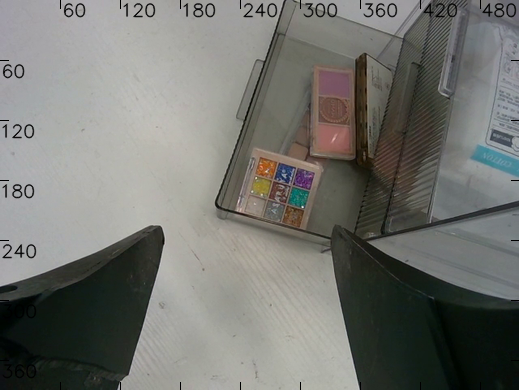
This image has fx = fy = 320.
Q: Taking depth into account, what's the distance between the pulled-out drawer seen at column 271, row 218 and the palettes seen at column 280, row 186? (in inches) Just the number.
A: 1.3
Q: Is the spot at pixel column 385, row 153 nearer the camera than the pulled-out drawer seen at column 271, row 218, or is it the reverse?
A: spot at pixel column 385, row 153
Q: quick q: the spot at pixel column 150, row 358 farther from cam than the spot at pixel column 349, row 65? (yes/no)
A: No
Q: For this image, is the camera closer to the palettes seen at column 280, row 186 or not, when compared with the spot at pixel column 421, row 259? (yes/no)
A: No
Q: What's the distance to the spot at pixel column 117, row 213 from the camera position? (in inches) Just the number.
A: 11.8
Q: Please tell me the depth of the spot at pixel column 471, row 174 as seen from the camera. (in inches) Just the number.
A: 7.9
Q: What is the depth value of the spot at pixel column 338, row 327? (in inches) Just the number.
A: 12.0
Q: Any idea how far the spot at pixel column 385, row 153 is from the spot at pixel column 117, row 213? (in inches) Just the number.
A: 9.8
